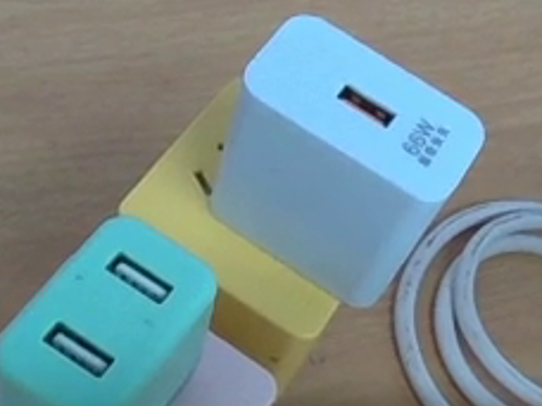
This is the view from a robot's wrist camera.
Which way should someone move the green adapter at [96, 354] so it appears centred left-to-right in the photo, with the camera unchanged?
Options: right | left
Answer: right
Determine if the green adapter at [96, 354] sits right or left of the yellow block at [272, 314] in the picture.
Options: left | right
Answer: left
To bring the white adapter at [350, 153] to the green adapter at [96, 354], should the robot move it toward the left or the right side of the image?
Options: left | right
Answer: left
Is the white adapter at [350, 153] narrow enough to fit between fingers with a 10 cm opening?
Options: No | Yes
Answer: Yes
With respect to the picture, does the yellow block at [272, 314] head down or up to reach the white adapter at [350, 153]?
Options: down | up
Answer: up
